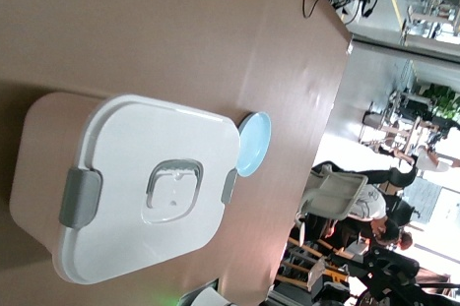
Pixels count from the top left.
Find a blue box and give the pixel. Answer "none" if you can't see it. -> none
